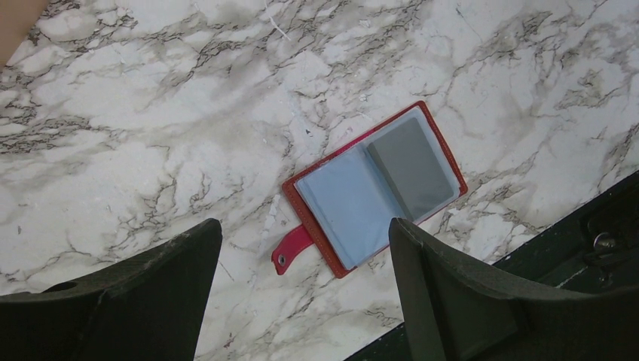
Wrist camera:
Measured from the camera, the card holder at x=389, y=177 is 30 cm away.
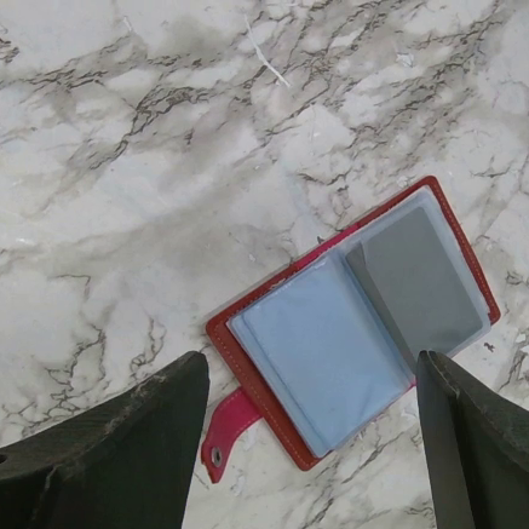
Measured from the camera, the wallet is 30 cm away.
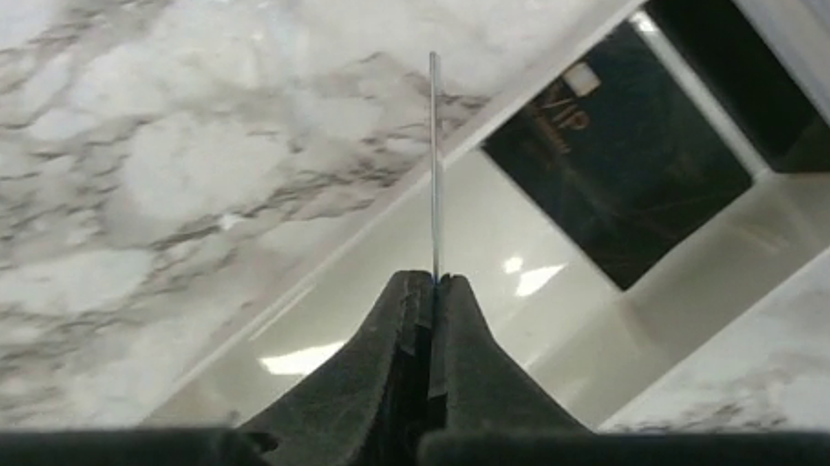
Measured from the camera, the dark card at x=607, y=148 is 31 cm away.
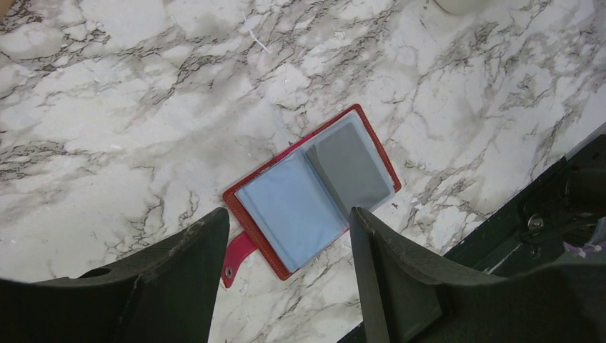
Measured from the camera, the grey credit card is 29 cm away.
